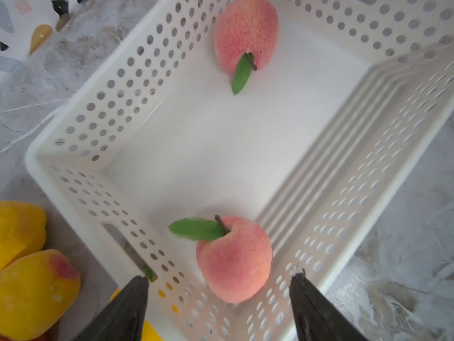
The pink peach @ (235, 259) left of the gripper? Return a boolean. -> false
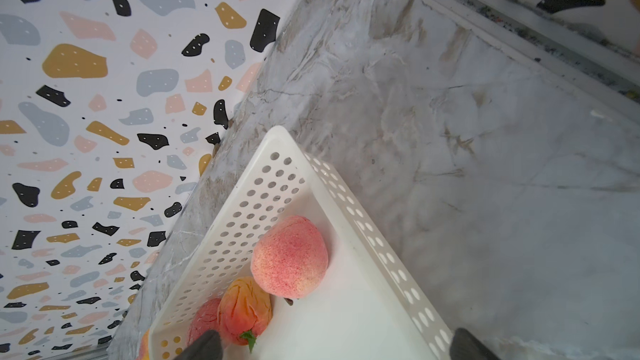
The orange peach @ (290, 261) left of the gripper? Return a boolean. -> true
